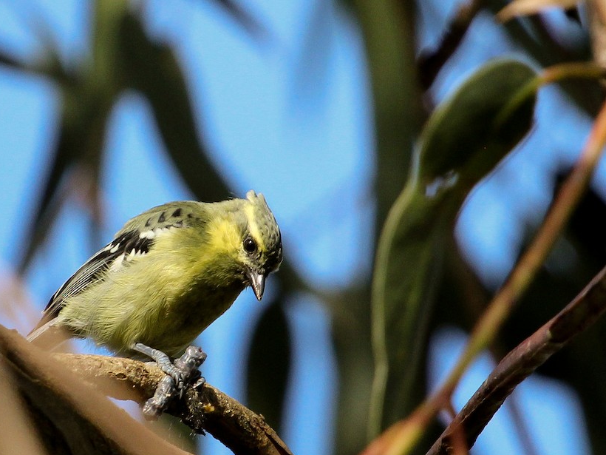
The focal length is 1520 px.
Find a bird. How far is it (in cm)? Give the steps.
Position in the image: (167, 281)
Endpoints: (38, 343), (275, 221)
Span in the image = √((275 - 38)² + (343 - 221)²) = 267 px
True span ≈ 9.3 cm
Distance from the camera = focal length · true span / span in the image = 1520 · 9.3 / 267 = 52.9 cm
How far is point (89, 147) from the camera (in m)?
0.478
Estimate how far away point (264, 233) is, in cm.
51.7
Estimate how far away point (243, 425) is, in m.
0.371
